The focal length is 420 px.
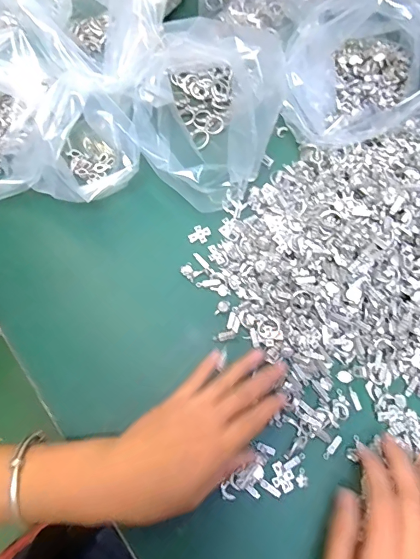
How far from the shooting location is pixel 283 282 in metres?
0.38

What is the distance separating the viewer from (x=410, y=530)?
0.882ft

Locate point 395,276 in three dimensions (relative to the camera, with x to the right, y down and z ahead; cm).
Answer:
(15.5, -0.3, 35.3)

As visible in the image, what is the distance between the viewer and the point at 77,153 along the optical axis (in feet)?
1.39

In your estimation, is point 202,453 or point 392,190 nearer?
point 202,453

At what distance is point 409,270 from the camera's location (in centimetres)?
34.7

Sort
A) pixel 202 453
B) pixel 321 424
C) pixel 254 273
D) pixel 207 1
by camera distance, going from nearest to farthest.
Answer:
pixel 202 453 < pixel 321 424 < pixel 254 273 < pixel 207 1

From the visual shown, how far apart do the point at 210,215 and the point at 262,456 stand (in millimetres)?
213

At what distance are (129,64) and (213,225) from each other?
16.3 centimetres

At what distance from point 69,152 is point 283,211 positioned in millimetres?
223

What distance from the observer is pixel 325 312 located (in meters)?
0.37

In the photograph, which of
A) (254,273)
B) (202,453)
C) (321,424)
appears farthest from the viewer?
(254,273)

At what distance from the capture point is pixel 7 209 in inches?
16.02

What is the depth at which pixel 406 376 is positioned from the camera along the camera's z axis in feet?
1.18

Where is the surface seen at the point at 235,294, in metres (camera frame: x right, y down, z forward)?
(0.023, 0.013, 0.381)

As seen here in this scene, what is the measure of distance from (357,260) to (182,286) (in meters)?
0.15

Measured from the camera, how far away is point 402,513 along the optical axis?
272 mm

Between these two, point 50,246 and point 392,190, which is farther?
point 50,246

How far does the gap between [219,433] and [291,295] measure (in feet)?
0.43

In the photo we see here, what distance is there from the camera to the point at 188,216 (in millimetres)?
402

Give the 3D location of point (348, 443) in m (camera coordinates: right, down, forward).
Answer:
(0.109, 0.130, 0.342)

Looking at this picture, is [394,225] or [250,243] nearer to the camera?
[394,225]

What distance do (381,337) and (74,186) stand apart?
0.29 metres
